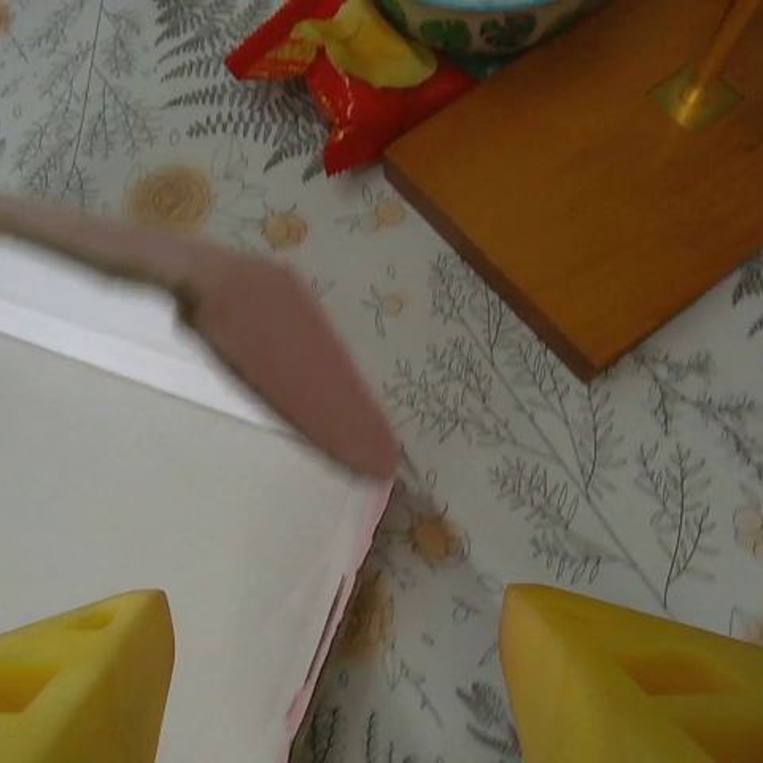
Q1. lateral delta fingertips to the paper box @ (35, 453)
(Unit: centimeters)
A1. Left 11.6 centimeters.

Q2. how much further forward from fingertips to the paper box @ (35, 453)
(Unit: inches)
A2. 5.5 inches.

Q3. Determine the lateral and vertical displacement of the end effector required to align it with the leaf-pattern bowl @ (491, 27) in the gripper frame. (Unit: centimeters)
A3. Right 6.2 centimeters and up 9.4 centimeters.

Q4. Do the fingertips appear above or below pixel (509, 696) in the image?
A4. Above.

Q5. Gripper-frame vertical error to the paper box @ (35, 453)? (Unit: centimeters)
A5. Down 5.7 centimeters.

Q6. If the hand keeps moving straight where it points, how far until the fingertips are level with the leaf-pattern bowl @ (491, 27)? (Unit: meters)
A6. 0.197 meters.

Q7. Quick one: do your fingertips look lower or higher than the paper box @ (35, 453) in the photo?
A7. Lower.

